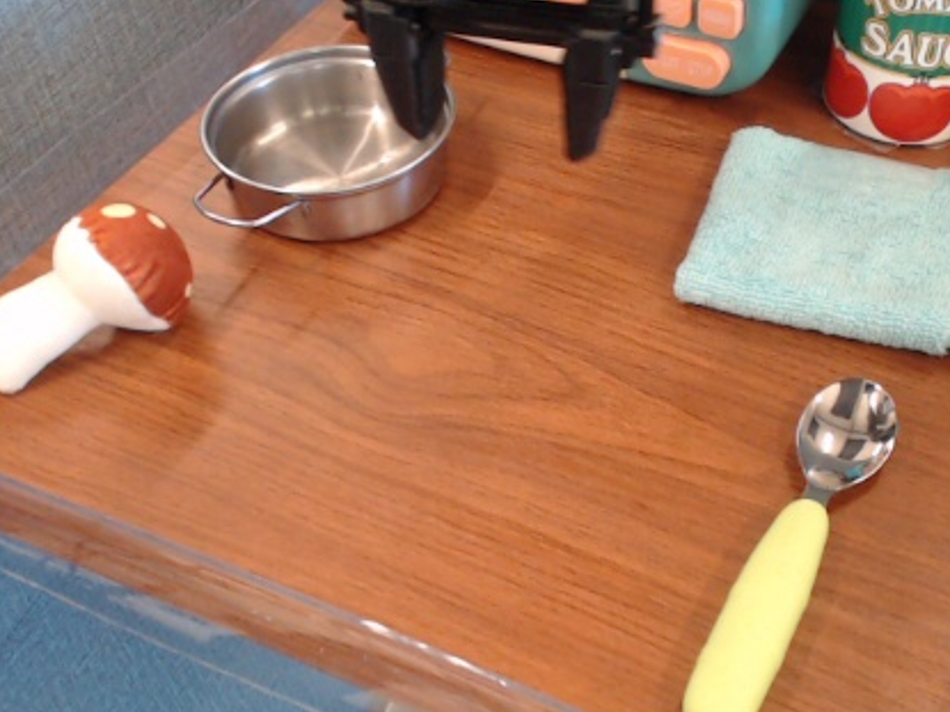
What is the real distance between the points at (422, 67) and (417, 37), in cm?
1.2
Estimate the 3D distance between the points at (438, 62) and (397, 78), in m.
0.026
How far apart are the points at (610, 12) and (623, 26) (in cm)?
0.8
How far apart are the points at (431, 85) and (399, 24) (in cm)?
3.7
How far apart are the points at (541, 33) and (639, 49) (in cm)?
3.1
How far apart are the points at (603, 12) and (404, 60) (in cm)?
6.6
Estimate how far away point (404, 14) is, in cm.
42.8
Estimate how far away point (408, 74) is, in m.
0.442
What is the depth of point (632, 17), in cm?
42.2
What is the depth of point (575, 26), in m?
0.424
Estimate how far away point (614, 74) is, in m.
0.425
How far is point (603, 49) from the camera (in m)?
0.417
